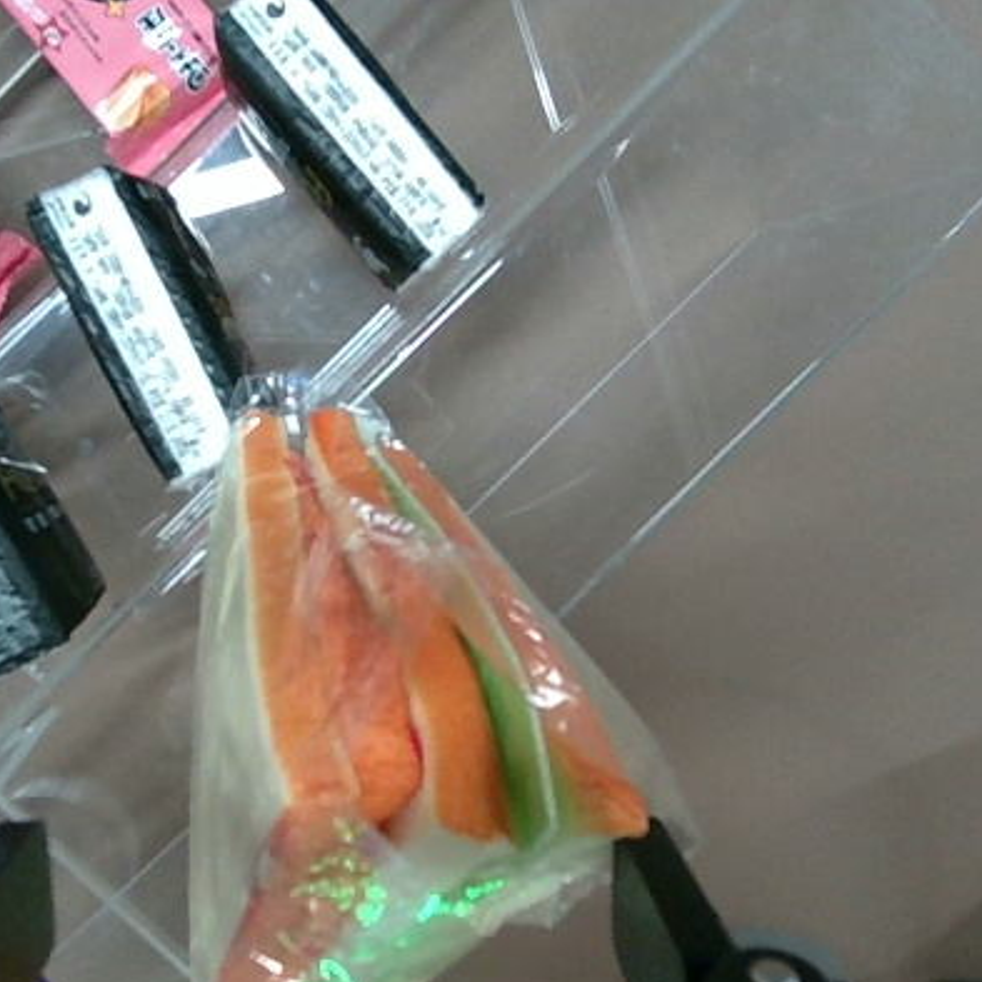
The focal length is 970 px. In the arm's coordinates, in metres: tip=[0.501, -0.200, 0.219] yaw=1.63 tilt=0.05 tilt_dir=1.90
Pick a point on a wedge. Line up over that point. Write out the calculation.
Wedge: at (391, 760)
Spot straight below the gripper: (340, 829)
Offset right in the picture: about 0.008 m
Offset up in the picture: about 0.019 m
Picture right, in the arm's axes = (cos(yaw), sin(yaw)) = (cos(1.63), sin(1.63)) = (-0.059, 0.998)
Picture up, in the arm's axes = (-sin(yaw), cos(yaw)) = (-0.998, -0.059)
Move = offset right * picture right + offset up * picture up = 0.008 * (-0.059, 0.998) + 0.019 * (-0.998, -0.059) = (-0.019, 0.007) m
Target = tip + move = (0.501, -0.200) + (-0.019, 0.007) = (0.482, -0.193) m
Length of the move = sqrt((-0.019)^2 + 0.007^2) = 0.02025 m
Already lined up (within 0.02 m)? 0.02025 >= 0.02, so no
